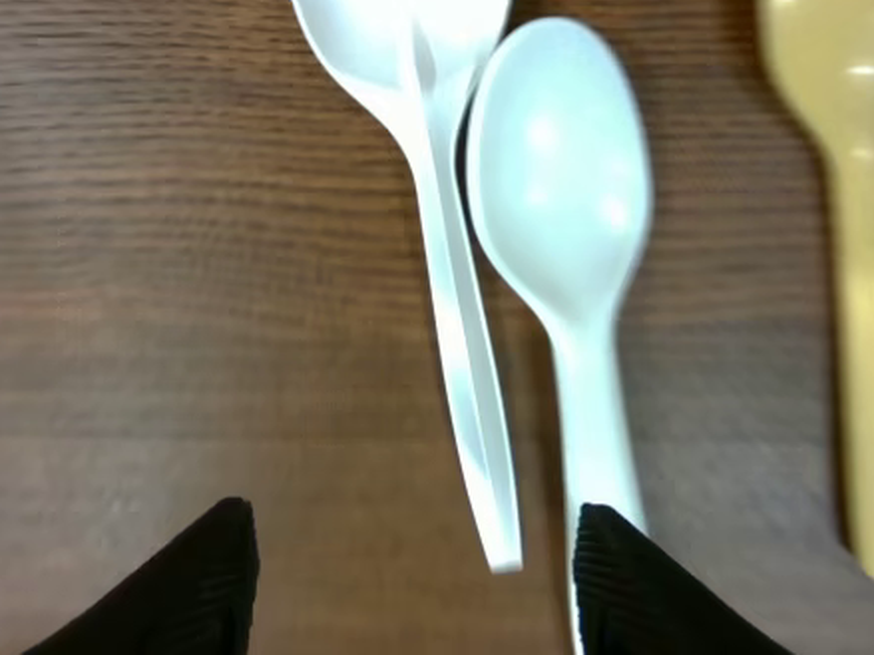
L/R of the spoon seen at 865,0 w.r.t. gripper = right
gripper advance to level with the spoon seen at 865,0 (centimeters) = 4.7
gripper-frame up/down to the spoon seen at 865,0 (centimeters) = up: 7.1
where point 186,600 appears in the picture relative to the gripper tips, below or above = below
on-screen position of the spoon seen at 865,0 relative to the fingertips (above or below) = above
